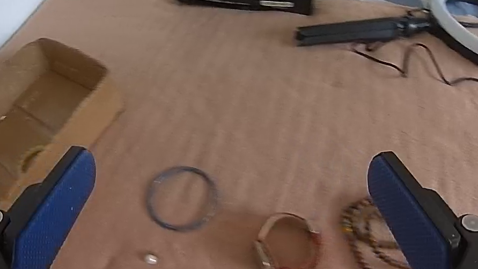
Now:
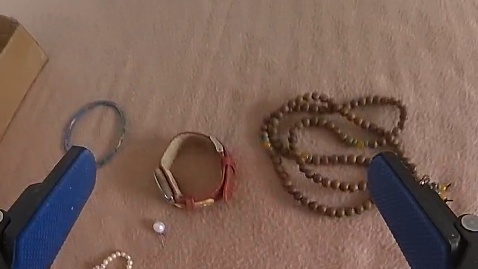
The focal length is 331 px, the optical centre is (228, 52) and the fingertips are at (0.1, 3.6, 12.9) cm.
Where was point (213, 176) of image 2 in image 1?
[303, 251]
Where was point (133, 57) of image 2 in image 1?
[222, 130]
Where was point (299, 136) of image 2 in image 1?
[373, 225]
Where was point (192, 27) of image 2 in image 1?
[281, 114]
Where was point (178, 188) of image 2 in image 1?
[275, 260]
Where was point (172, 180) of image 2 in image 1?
[269, 252]
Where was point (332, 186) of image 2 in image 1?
[395, 265]
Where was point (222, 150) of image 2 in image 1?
[316, 231]
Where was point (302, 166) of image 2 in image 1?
[374, 248]
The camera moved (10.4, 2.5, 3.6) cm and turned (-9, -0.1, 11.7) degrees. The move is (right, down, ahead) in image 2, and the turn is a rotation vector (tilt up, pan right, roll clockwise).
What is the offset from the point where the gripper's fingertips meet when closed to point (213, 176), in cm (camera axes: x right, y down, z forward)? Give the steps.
In image 1: (303, 251)
Lens distortion: too large to triangulate
Estimated depth ~ 23.2 cm
Right of the camera ~ -1.1 cm
Down from the camera ~ 9.1 cm
Offset = (right, down, depth) - fingertips = (-1.1, 9.1, 23.2) - (0.1, 3.6, 12.9) = (-1.2, 5.5, 10.3) cm
Would closing now pinch that exact spot? no
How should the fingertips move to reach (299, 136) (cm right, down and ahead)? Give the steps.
In image 1: (373, 225)
Lens distortion: too large to triangulate
Estimated depth ~ 23.8 cm
Right of the camera ~ 5.3 cm
Down from the camera ~ 6.3 cm
Offset = (right, down, depth) - fingertips = (5.3, 6.3, 23.8) - (0.1, 3.6, 12.9) = (5.2, 2.7, 10.9) cm
Would closing now pinch that exact spot? no
